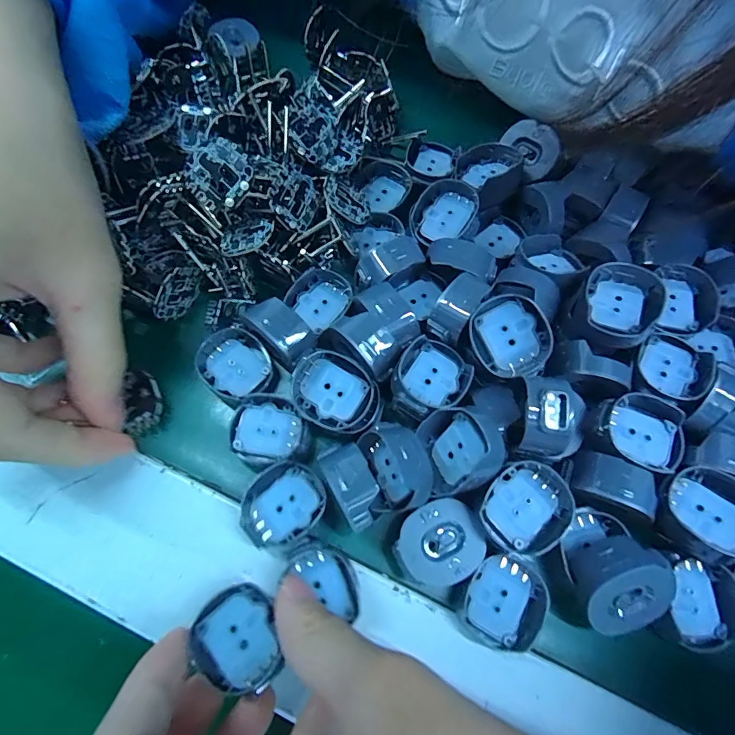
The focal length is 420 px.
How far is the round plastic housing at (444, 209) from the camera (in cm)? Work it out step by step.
Edges: (410, 212), (478, 212)
Actual span: about 2.8 cm
Apparent span = 478 - 410 = 68 px
Distance from the camera = focal length * actual span / apparent span = 420 * 2.8 / 68 = 17.3 cm
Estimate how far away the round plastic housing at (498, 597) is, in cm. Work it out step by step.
Edges: (520, 557), (489, 647)
Actual span: about 3.1 cm
Apparent span = sqrt((520 - 489)^2 + (647 - 557)^2) = 95 px
Distance from the camera = focal length * actual span / apparent span = 420 * 3.1 / 95 = 13.7 cm
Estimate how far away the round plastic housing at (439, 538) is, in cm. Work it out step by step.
Edges: (399, 567), (476, 524)
Actual span: about 2.9 cm
Apparent span = sqrt((476 - 399)^2 + (567 - 524)^2) = 88 px
Distance from the camera = focal length * actual span / apparent span = 420 * 2.9 / 88 = 13.8 cm
